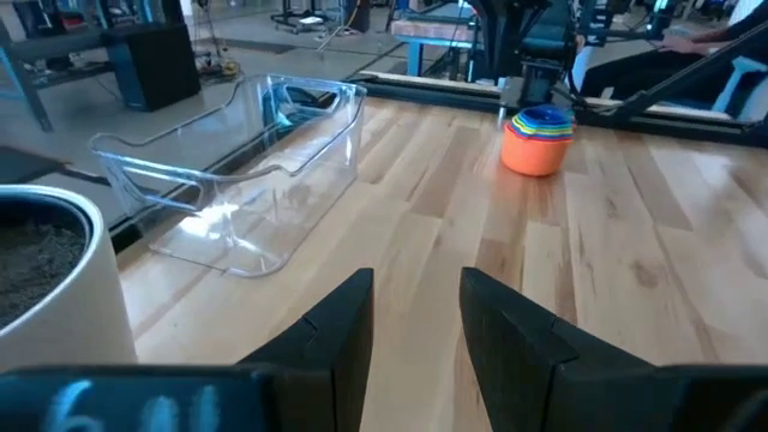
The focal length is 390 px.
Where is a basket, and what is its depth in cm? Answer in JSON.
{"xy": [228, 220], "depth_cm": 32.5}
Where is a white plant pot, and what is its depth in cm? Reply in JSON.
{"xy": [73, 330], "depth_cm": 14.6}
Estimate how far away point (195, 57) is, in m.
3.447
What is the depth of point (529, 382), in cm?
6.7
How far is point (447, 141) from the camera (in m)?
0.611
